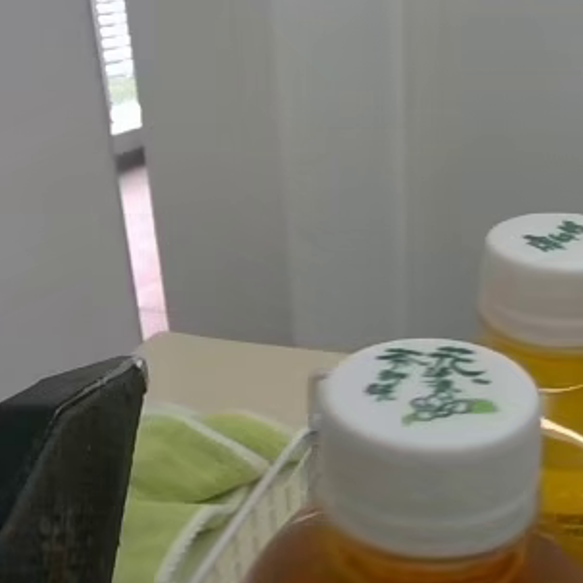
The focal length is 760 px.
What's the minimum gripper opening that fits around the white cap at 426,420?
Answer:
approximately 1.1 inches
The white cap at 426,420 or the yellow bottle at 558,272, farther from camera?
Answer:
the yellow bottle
